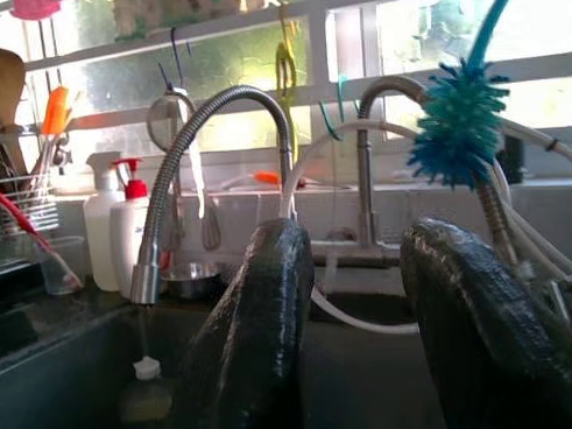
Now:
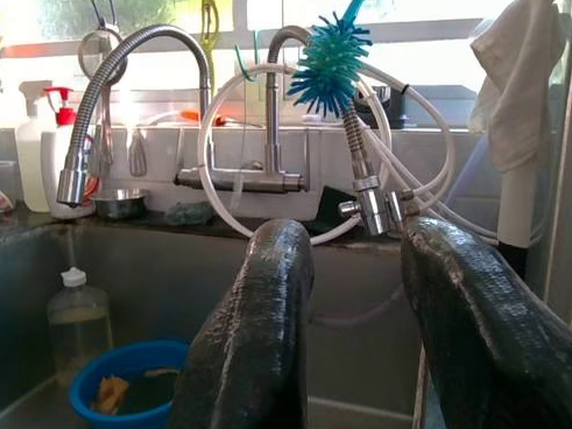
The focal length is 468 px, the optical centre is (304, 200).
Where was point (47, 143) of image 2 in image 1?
[116, 220]
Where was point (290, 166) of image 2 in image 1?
[387, 234]
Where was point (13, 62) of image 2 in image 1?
[82, 133]
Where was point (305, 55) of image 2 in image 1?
[426, 114]
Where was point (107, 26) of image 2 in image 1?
[175, 90]
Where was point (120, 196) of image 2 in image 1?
[193, 272]
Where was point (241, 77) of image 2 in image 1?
[328, 137]
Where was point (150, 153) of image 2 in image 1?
[224, 222]
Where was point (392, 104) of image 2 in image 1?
[508, 155]
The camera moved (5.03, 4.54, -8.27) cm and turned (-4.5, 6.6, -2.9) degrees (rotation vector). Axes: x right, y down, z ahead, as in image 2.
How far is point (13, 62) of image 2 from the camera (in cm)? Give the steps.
In image 1: (82, 133)
Lens distortion: small
Corrected for the turn = (82, 133) rotated by (4.5, -6.6, 2.9) degrees = (13, 76)
Disparity in y = 76 - 62 = 14 px
Pixels from centre = 76 - 200 = -124 px
Depth = (focal length * move down - pixels from centre * move ahead) / disparity = (468 * 4.54 - (-124) * (-8.27)) / 14 = (2124.72 - 1025.48) / 14 = 1099.24 / 14 = 78.5 cm
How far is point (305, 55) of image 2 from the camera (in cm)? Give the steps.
In image 1: (426, 114)
Lens distortion: small
Corrected for the turn = (426, 114) rotated by (4.5, -6.6, 2.9) degrees = (376, 83)
Disparity in x = 376 - 305 = 71 px
Pixels from centre = 376 - 304 = 72 px
Depth = (focal length * move right - pixels from centre * move ahead) / disparity = (468 * 5.03 - 72 * (-8.27)) / 71 = (2354.04 - (-595.44)) / 71 = 2949.48 / 71 = 41.5 cm
